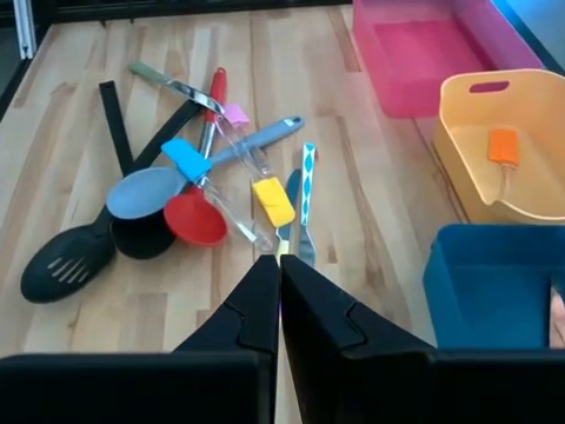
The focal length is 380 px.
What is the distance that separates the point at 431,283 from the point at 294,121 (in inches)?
10.47

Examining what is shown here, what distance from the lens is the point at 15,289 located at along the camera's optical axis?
0.370m

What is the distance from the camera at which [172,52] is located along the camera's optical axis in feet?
2.018

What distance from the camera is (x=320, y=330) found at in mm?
70

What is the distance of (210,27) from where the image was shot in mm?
658

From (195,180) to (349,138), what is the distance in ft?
0.686

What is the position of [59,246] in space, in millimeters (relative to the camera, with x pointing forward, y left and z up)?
(373, 230, -36)

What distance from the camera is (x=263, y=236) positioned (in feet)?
1.363

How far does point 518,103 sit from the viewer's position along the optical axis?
0.488 meters

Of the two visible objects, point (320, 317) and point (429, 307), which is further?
point (429, 307)

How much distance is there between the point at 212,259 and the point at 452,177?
285 mm

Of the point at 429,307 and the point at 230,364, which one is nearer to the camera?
the point at 230,364

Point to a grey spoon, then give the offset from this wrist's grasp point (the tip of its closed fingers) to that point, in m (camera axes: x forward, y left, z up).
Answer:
[146,187], offset (0.306, 0.153, 0.045)

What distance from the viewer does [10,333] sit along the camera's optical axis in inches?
13.56

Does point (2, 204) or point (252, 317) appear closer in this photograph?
point (252, 317)

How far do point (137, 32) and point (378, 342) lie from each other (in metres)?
0.731

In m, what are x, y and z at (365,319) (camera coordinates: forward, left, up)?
(0.070, -0.015, -0.019)

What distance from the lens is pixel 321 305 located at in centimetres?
7.6
